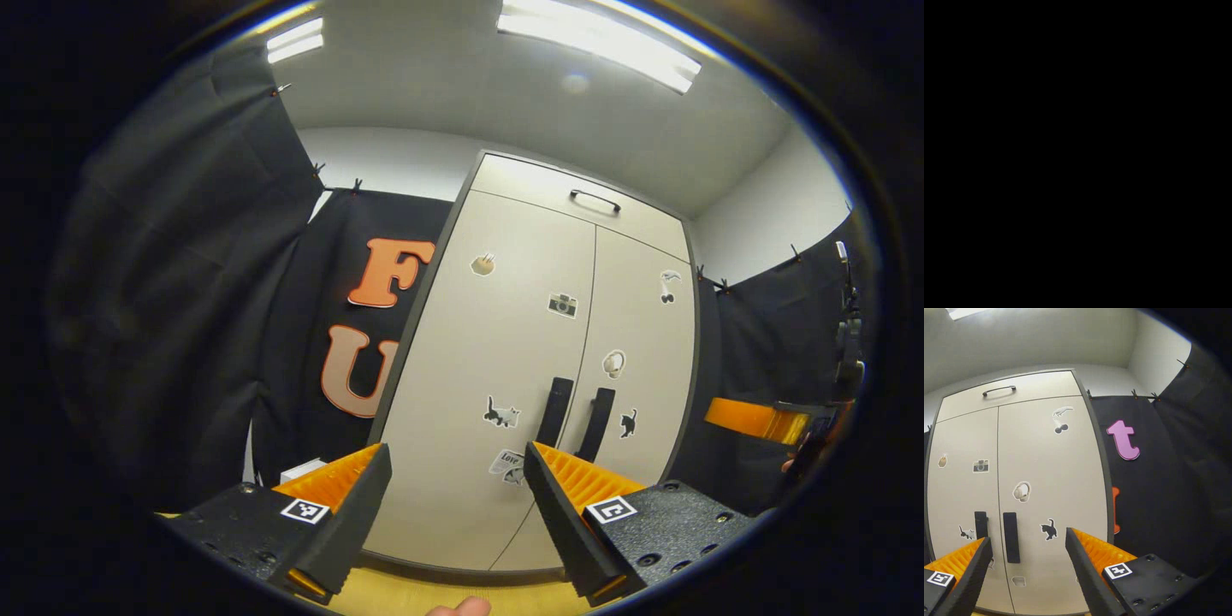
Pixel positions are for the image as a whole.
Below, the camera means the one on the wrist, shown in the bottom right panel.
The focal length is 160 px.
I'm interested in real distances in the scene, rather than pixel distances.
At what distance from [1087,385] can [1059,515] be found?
1.64 metres

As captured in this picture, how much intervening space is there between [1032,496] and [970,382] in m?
2.15

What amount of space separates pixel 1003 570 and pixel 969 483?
28.1 cm

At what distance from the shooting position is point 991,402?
423mm

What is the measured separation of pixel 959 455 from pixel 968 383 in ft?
6.43

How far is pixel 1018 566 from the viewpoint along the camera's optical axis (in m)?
0.28

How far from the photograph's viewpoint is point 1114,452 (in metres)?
0.84

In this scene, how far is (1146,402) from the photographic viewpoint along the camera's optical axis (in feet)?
3.41

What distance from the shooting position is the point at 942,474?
12.48 inches

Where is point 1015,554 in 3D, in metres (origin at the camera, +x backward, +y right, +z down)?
(-0.266, -0.119, 0.237)

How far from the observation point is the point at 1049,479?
1.164 ft

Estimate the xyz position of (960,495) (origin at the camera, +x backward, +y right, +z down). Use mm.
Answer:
(-306, -298, 102)

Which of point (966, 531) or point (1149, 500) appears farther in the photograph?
point (1149, 500)

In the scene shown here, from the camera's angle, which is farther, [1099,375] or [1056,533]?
[1099,375]

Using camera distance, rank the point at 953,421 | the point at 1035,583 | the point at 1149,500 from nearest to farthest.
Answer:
1. the point at 1035,583
2. the point at 953,421
3. the point at 1149,500

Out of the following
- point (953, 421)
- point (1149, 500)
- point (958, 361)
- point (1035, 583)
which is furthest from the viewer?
point (958, 361)

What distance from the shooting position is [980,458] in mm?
347

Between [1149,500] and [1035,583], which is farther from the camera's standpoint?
[1149,500]

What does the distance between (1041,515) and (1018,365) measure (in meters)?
2.18

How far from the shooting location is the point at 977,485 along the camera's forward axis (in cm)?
32.2

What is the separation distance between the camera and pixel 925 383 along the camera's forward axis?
1111 mm

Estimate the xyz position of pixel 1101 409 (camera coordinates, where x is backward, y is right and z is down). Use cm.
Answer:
(-93.9, 17.3, -37.2)

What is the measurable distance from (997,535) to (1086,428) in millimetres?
387
